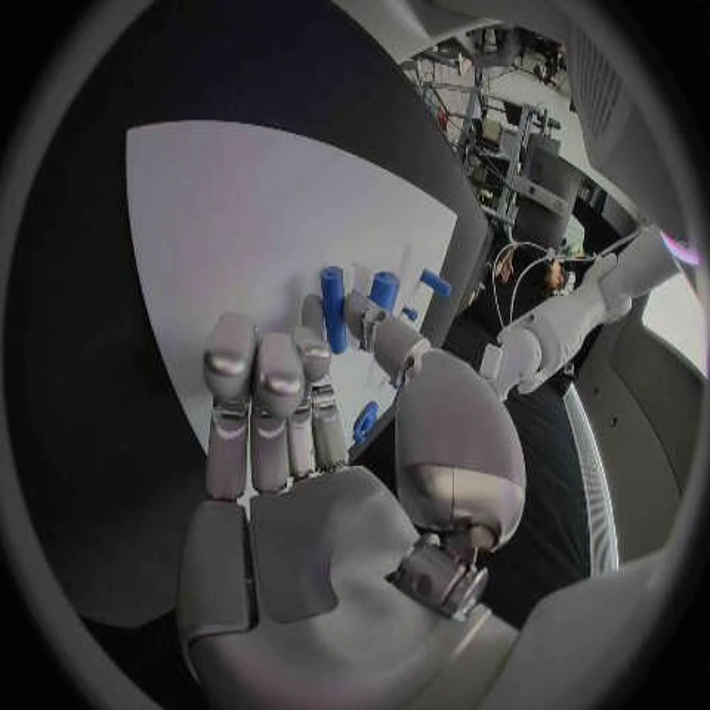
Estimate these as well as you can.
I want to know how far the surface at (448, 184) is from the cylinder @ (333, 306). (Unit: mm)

I get 217 millimeters.

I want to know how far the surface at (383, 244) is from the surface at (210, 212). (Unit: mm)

I get 135 millimeters.

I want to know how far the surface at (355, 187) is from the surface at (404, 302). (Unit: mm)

I get 151 millimeters.

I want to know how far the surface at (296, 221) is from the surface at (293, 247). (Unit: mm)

I get 13 millimeters.

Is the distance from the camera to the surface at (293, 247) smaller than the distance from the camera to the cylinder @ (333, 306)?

yes

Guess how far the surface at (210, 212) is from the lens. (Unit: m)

0.066 meters, roughly.

